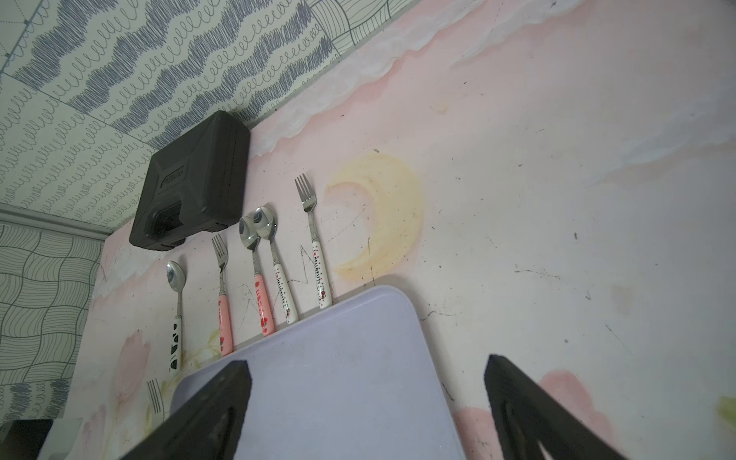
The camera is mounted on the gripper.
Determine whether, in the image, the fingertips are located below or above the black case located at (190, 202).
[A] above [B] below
B
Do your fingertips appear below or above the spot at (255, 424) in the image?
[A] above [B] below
A
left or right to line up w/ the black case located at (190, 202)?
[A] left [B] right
A
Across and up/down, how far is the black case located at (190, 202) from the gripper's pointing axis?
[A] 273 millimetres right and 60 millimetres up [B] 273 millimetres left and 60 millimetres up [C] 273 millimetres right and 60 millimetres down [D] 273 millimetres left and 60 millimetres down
D
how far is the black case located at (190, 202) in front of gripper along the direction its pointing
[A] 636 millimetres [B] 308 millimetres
B
